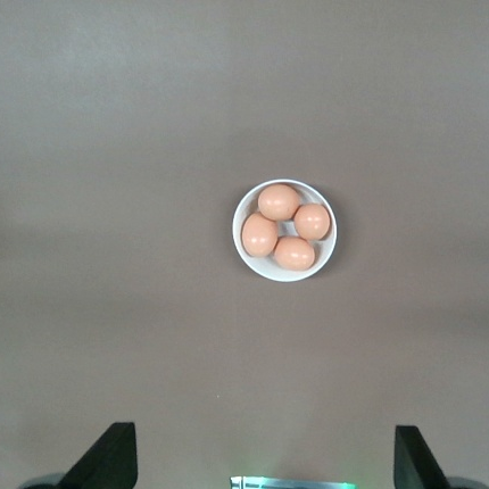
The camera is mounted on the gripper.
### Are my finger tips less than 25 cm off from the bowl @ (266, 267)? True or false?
False.

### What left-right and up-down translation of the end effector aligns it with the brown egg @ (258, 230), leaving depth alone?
Left: 3.2 cm / up: 7.0 cm.

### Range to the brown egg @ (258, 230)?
50.8 cm.

